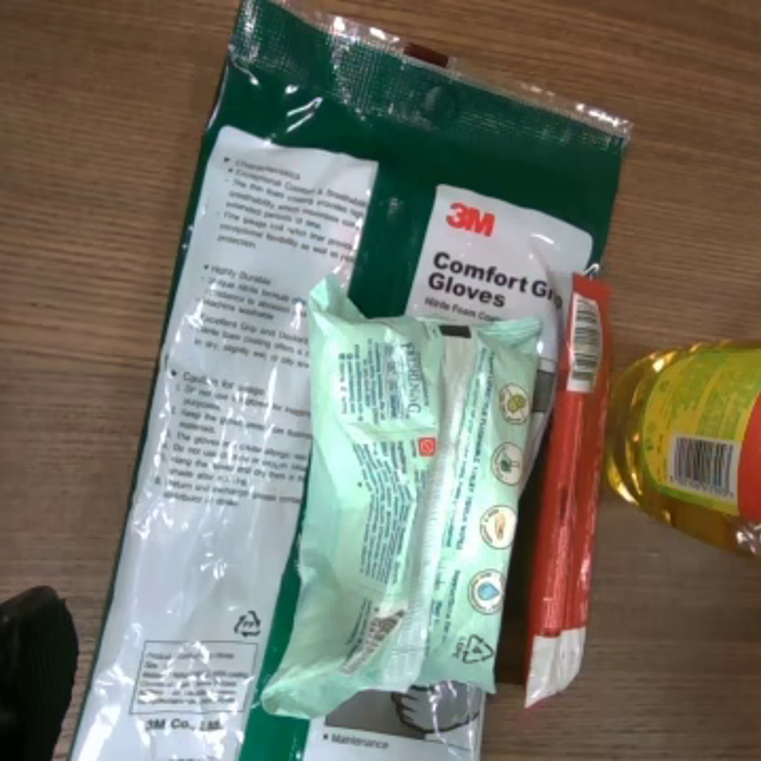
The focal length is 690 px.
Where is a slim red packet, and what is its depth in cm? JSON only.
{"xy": [565, 542], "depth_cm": 23.0}
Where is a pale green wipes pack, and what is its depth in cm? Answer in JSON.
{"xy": [423, 381], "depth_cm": 19.4}
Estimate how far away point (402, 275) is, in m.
0.22
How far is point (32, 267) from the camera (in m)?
0.21
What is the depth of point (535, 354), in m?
0.23
